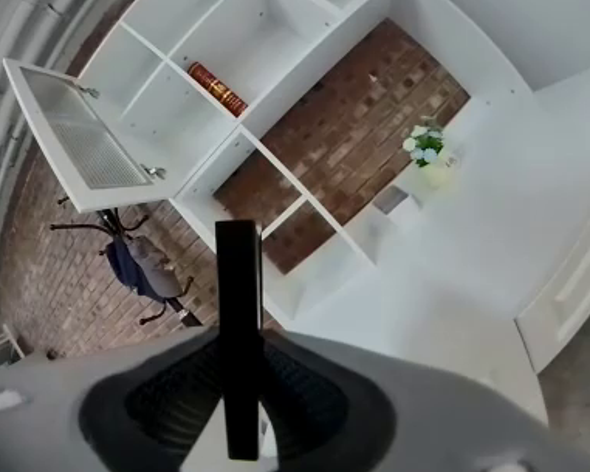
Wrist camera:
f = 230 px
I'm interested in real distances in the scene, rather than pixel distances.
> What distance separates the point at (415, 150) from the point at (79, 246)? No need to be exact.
1.70 meters.
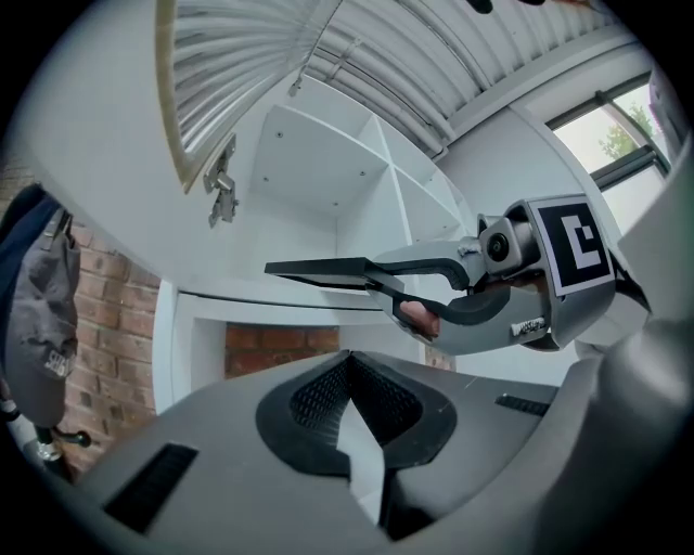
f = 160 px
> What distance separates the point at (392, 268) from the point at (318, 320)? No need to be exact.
0.09 meters.
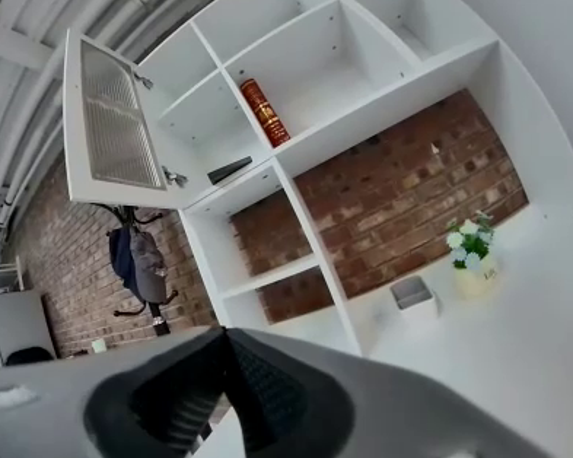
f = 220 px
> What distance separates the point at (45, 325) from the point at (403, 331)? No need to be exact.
2.65 meters.
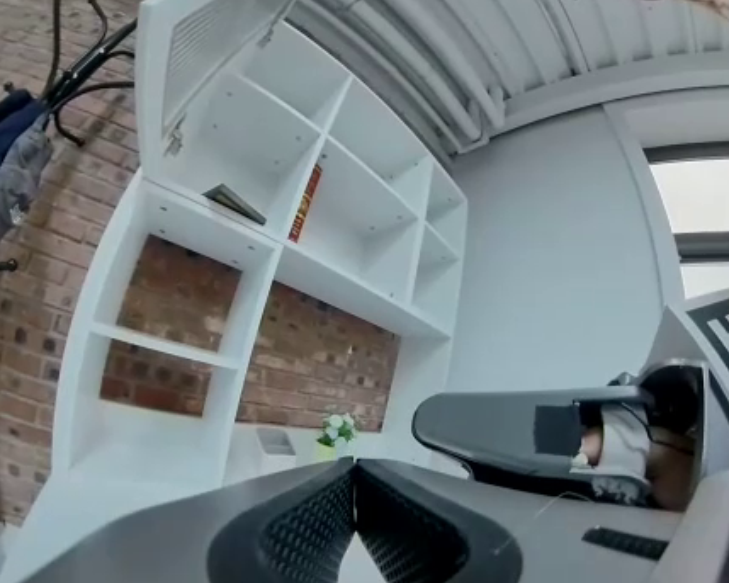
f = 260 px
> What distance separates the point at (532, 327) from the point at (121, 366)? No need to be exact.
1.53 meters.
